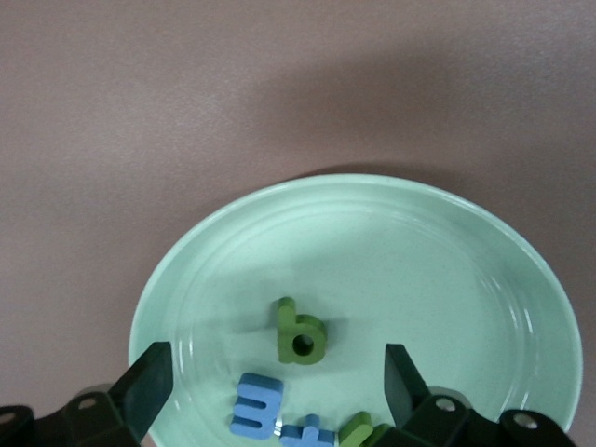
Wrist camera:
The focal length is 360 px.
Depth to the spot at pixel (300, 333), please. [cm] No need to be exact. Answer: I'd estimate 17 cm.
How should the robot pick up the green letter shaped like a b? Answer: Grip it gently by its sides and lift straight up so that it doesn't knock the nearby letters.
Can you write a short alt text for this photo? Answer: Blue and green toy letters on a pale green plate, seen from above between two black gripper fingers.
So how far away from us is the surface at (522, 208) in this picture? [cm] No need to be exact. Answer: About 16 cm.
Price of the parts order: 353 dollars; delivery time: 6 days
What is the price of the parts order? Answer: The parts order costs 353 dollars.
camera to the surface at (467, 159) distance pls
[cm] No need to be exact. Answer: Depth: 16 cm.
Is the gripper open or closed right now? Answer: The gripper is open, with a wide gap between its two fingers.
